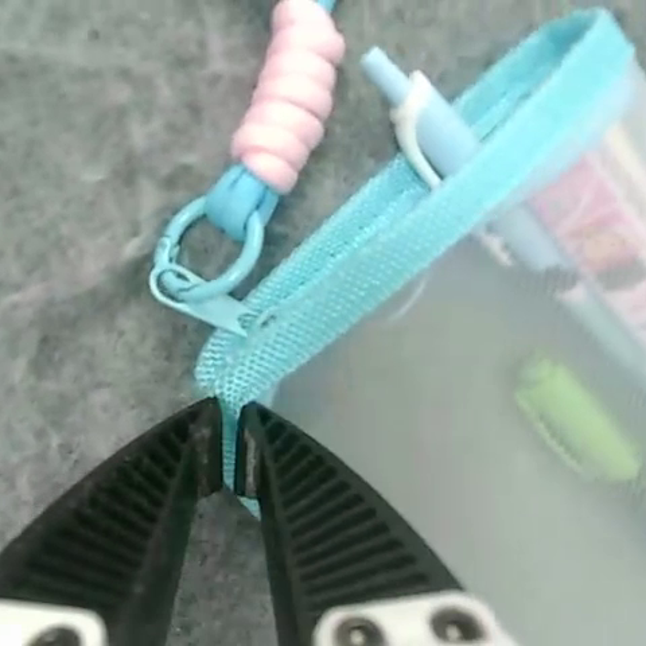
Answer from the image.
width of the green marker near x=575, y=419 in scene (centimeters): 1.7
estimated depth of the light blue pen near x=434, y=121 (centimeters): 12.2
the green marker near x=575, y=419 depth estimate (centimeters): 15.6
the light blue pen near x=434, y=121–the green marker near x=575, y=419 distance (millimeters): 86
